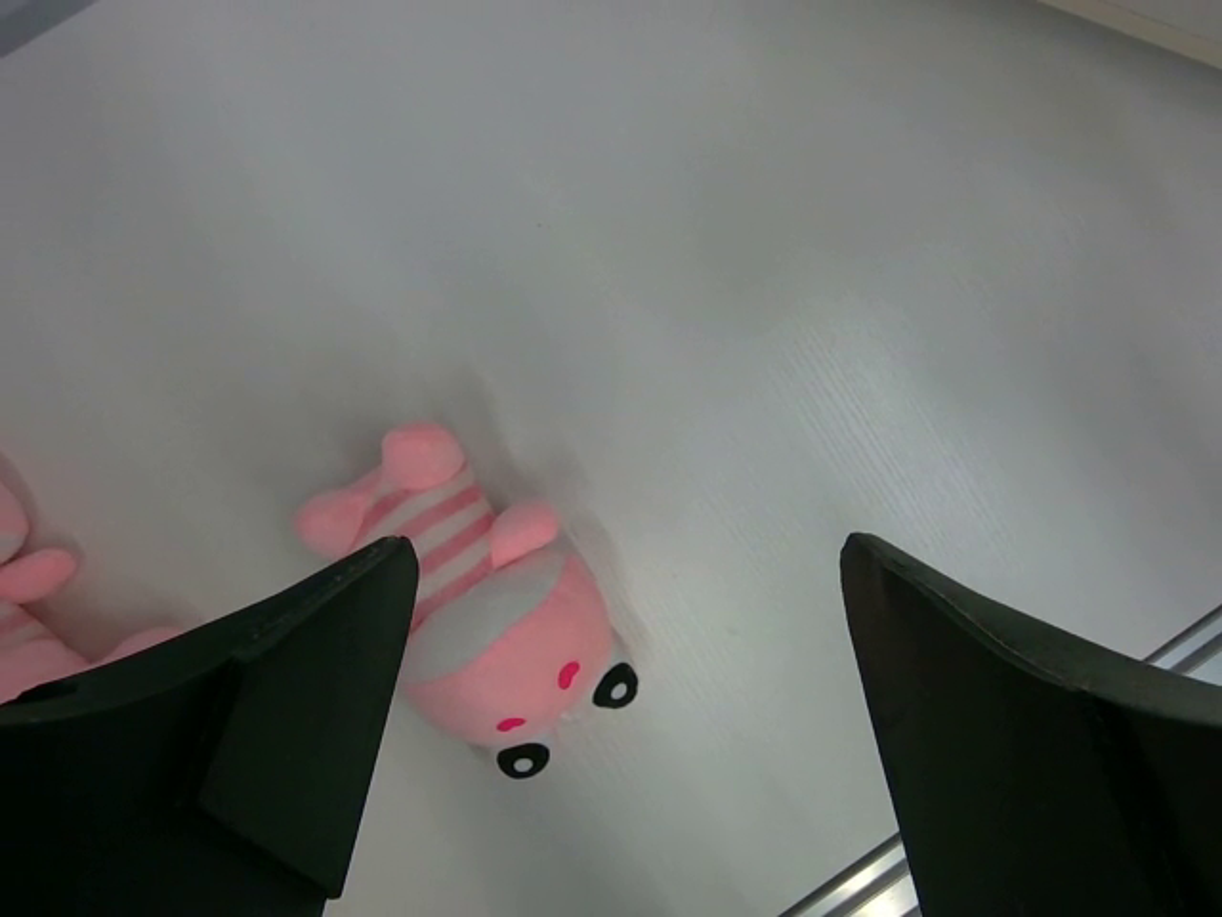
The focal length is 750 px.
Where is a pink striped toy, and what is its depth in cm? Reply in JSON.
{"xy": [510, 648], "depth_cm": 37.7}
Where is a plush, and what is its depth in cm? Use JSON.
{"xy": [35, 658], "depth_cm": 38.2}
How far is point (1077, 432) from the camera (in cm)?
47.6
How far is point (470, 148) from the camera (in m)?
0.46
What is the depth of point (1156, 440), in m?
0.48
